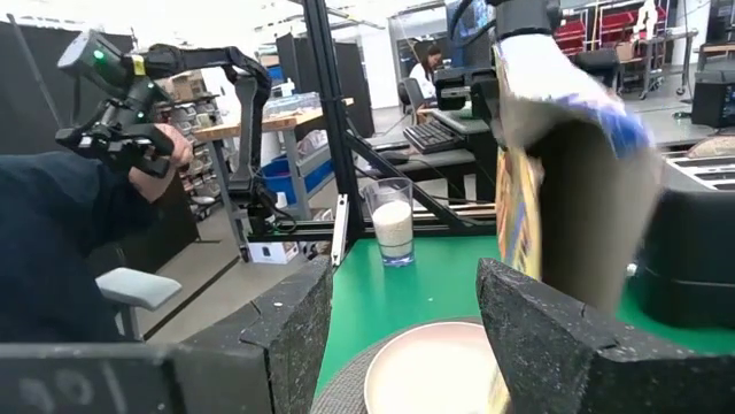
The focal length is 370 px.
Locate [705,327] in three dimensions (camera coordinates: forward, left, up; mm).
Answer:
(442, -398, -142)

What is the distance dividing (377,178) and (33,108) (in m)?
2.731

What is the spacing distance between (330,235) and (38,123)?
2.600m

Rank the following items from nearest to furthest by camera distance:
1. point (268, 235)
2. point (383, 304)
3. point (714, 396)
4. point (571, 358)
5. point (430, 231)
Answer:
point (714, 396) → point (571, 358) → point (383, 304) → point (430, 231) → point (268, 235)

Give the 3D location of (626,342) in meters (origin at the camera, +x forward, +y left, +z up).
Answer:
(0.060, -0.041, -0.022)

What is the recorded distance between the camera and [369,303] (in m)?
0.621

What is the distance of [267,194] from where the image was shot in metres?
0.976

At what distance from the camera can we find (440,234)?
32.71 inches

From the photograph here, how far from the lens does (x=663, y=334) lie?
17.62 inches

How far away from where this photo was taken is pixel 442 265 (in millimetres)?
705

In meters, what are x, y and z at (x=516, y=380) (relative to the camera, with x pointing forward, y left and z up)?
(0.082, -0.031, -0.038)

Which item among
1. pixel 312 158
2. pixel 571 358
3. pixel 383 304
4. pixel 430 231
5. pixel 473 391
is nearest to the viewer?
pixel 571 358

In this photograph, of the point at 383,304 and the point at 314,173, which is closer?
the point at 383,304

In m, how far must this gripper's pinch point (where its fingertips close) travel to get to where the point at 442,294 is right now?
0.523

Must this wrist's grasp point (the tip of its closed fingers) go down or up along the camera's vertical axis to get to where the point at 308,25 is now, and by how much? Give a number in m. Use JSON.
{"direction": "up", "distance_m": 0.365}

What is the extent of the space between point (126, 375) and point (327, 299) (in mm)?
66

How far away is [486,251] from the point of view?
733 mm

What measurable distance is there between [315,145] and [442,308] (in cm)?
322.0

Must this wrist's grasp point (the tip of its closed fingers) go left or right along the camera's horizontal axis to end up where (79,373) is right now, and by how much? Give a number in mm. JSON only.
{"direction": "left", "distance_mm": 38}

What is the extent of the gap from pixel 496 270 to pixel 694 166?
0.566m

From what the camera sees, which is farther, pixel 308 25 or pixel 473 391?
pixel 308 25

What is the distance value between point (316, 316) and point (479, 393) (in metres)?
0.385

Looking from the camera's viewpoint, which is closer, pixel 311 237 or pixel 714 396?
pixel 714 396

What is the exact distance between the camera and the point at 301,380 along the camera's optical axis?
7.6 centimetres

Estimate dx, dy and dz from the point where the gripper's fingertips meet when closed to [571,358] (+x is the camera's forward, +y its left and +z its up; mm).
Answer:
(-46, -23, -7)

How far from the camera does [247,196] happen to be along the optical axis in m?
0.949

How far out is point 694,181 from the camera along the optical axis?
0.431 metres
